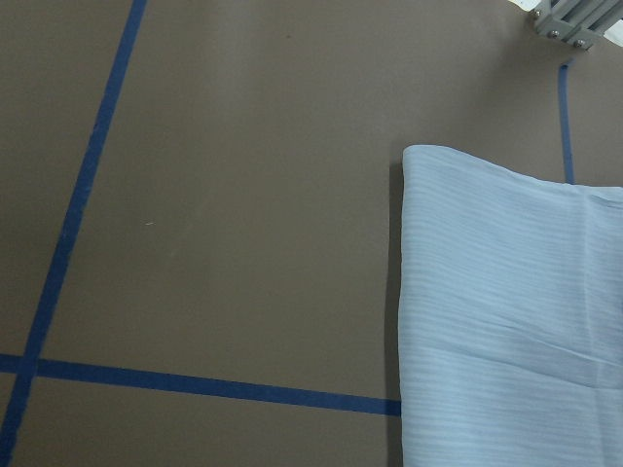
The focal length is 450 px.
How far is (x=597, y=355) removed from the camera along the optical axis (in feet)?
1.196

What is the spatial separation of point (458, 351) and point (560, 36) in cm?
34.6

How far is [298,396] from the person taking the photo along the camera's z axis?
0.965 feet

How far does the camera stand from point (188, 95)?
338 millimetres

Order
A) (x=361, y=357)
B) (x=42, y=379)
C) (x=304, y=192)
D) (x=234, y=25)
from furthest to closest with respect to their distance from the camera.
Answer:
(x=234, y=25), (x=304, y=192), (x=361, y=357), (x=42, y=379)

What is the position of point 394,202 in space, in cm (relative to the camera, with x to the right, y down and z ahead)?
(6.5, -2.6, 35.8)

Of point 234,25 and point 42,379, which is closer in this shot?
point 42,379

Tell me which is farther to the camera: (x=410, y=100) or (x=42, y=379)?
(x=410, y=100)

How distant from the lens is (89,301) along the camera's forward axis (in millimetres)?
279

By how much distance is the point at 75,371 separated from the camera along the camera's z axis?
0.874ft

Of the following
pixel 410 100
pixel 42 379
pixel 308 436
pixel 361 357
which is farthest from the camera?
pixel 410 100

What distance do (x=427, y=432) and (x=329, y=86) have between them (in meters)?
0.273

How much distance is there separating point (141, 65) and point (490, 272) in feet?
1.022

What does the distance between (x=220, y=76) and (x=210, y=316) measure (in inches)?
7.27

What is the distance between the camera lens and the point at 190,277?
0.982 ft

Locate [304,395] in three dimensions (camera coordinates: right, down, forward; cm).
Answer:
(-0.5, 10.4, 29.5)

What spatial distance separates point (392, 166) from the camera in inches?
14.50

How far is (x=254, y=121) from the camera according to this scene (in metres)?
0.347

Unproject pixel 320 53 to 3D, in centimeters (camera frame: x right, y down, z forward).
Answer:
(0.7, -15.5, 38.2)

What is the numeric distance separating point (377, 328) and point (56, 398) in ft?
0.674

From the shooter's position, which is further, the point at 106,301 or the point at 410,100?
the point at 410,100

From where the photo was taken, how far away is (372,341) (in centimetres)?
31.9

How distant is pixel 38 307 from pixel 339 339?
0.190 metres
